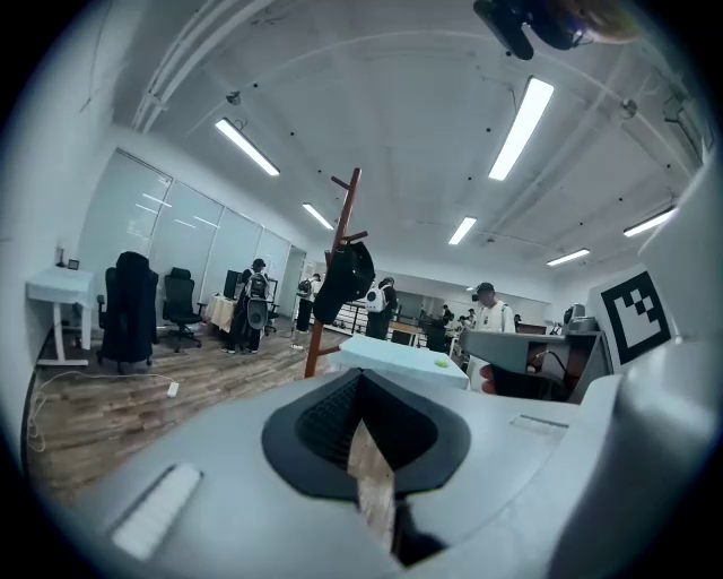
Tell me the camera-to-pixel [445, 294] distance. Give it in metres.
4.57 meters

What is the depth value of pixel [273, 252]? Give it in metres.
4.04 meters

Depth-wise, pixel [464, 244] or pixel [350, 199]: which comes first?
pixel [350, 199]

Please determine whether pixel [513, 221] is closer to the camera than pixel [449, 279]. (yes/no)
yes

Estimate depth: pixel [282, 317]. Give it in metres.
4.88 meters

